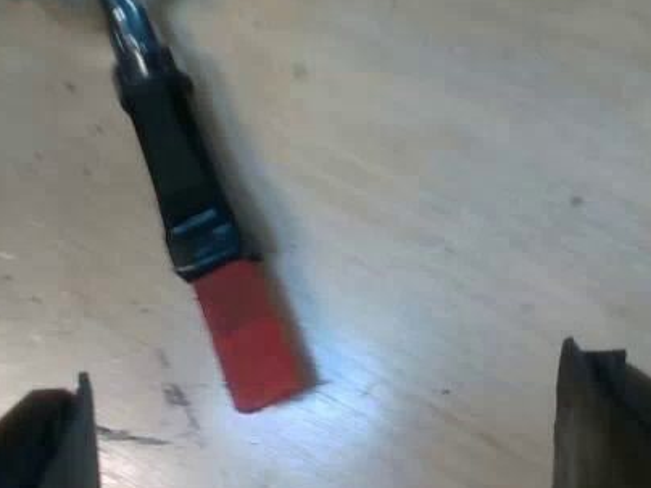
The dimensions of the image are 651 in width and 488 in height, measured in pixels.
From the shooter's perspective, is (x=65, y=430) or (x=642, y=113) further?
(x=642, y=113)

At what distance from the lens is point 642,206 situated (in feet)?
1.06

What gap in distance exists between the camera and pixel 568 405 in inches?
4.55

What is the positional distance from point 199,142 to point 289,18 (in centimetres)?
6.0

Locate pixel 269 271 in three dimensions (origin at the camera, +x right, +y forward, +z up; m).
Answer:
(-0.019, 0.339, -0.009)

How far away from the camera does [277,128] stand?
1.138 ft

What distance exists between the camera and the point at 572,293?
1.055 ft

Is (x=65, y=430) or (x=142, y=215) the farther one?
(x=142, y=215)

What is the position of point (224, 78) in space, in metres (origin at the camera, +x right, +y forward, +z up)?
(-0.036, 0.353, 0.060)

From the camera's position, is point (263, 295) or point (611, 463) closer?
point (611, 463)

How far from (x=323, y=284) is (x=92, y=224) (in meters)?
0.09

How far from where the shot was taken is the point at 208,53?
35.5 centimetres

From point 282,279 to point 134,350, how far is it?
0.190ft

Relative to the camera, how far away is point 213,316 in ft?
1.02

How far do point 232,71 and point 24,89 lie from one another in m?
0.08

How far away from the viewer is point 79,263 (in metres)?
0.35

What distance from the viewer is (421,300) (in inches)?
12.95

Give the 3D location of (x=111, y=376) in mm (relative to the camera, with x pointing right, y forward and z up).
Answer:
(-74, 342, -46)

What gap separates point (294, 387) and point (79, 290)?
93 millimetres

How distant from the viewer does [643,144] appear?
1.068 ft

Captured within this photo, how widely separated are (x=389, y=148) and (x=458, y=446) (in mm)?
103
